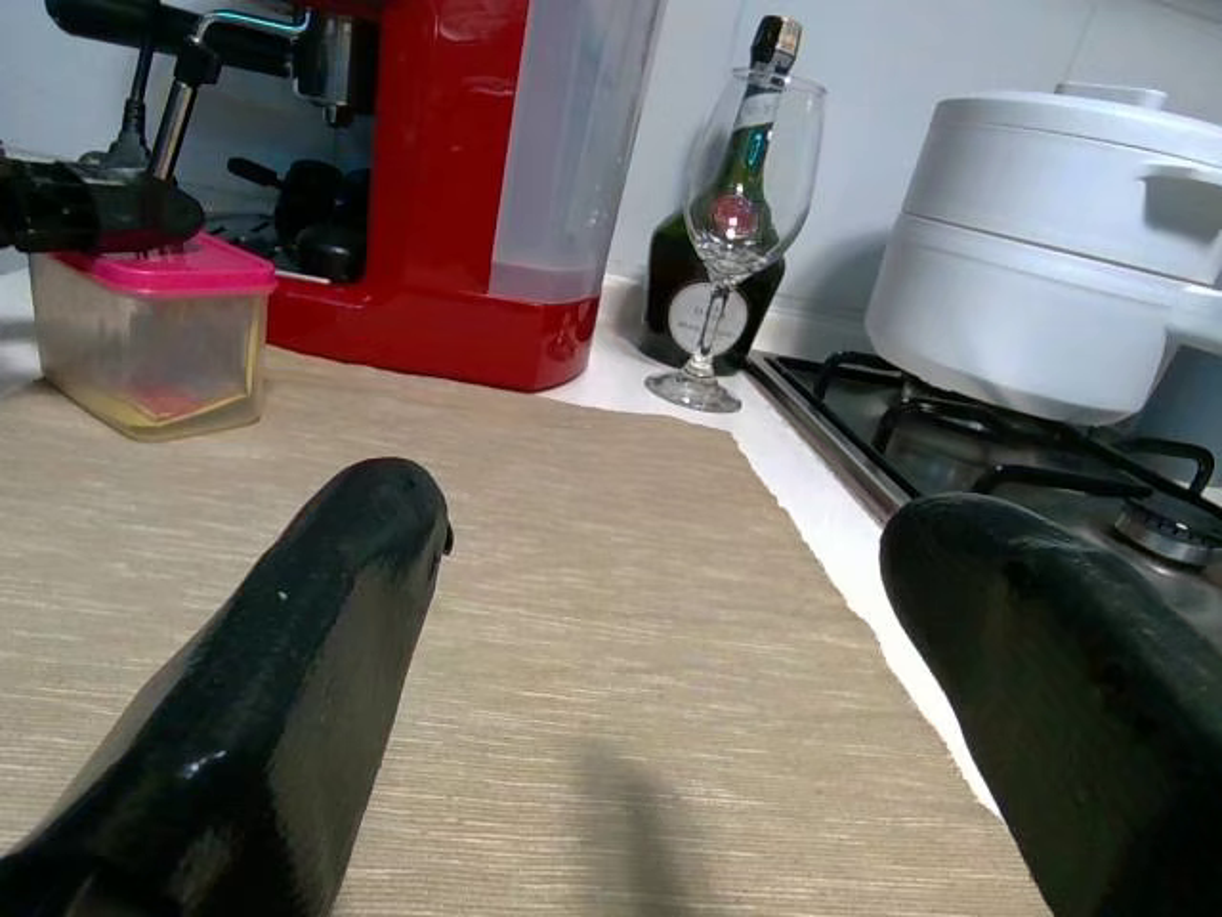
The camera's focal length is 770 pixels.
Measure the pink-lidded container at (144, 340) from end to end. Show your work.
Actual size ≈ 9.1 cm
Opposite edges: (40, 354), (264, 326)
Size in pixels = √((264 - 40)² + (354 - 326)²) = 226 px
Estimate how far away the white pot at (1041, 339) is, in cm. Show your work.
Actual size ≈ 9.8 cm
Opposite edges: (1024, 412), (1063, 252)
Size in pixels = √((1063 - 1024)² + (412 - 252)²) = 165 px
Depth = focal length × actual size / size in pixels = 770 × 9.8 / 165 = 45.7 cm
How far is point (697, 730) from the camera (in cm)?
20.8
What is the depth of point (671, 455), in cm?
40.6
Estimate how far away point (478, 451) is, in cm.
35.4
